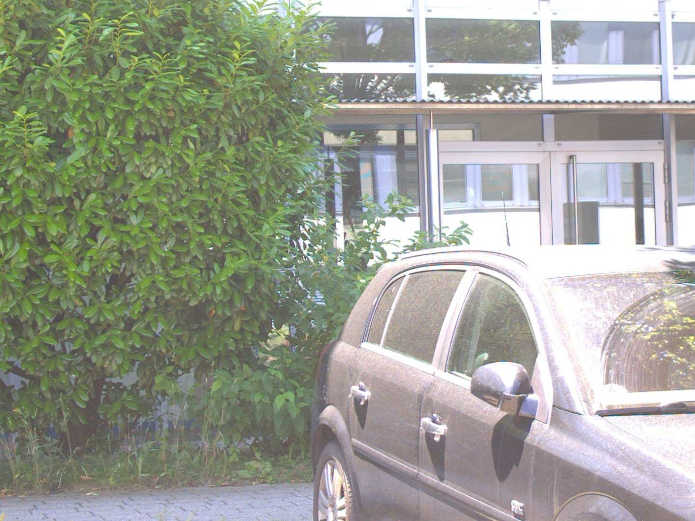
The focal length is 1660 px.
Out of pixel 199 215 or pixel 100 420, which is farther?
pixel 100 420

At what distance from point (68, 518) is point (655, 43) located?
9.84m

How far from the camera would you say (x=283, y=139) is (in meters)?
10.5

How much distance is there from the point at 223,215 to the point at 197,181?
0.30 m

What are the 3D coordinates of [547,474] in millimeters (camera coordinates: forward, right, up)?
(5019, 608, -648)

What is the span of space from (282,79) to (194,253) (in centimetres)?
130

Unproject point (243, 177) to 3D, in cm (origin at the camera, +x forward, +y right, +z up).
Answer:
(1005, -63, 50)

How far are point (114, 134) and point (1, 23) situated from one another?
0.92 m

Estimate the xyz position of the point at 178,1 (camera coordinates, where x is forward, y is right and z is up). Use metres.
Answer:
(10.06, -1.03, 1.56)

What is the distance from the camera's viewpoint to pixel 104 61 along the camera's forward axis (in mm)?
9673

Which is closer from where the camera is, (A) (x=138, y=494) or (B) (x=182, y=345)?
(A) (x=138, y=494)

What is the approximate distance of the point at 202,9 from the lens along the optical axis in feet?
33.6

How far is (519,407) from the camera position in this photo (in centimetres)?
517

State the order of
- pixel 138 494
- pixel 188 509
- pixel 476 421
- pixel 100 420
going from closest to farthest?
pixel 476 421 < pixel 188 509 < pixel 138 494 < pixel 100 420

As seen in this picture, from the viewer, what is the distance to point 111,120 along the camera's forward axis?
9485mm

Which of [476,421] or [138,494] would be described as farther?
[138,494]

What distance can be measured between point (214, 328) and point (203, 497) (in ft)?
4.34

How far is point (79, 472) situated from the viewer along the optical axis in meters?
9.94

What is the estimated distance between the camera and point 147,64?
956 cm

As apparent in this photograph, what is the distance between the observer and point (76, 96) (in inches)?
372

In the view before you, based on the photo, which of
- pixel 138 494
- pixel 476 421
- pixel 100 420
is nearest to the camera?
pixel 476 421

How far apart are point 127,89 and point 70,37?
472 millimetres

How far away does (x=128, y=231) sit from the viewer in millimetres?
9728
